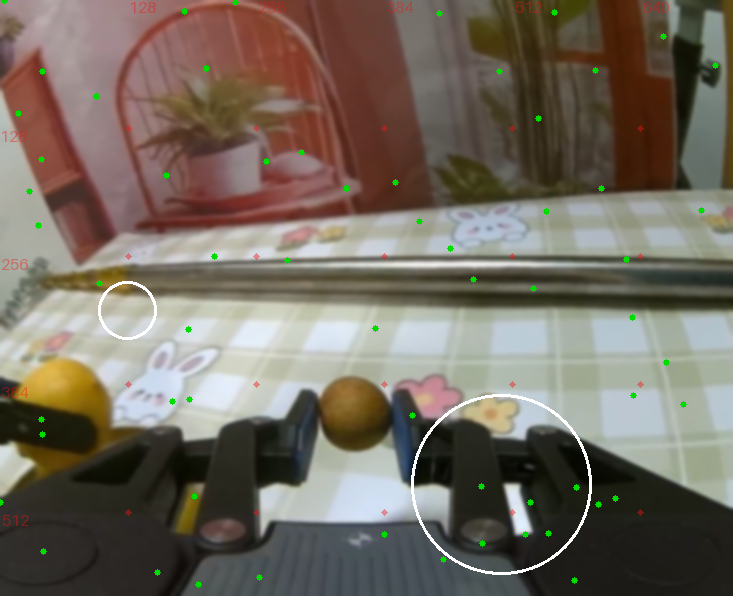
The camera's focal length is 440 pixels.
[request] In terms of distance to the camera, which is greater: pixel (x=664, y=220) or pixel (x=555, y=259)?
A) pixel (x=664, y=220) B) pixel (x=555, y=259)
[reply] A
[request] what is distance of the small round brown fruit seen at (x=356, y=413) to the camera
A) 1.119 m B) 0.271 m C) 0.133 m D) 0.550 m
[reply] C
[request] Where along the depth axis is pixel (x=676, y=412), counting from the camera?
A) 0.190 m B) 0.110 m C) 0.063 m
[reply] A
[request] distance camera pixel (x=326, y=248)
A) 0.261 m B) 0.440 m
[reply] B
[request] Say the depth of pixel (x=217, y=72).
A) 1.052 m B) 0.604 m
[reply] B
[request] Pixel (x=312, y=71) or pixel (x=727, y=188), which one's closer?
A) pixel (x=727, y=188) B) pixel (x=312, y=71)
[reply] A
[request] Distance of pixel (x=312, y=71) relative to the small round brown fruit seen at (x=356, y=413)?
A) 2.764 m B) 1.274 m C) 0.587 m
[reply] C
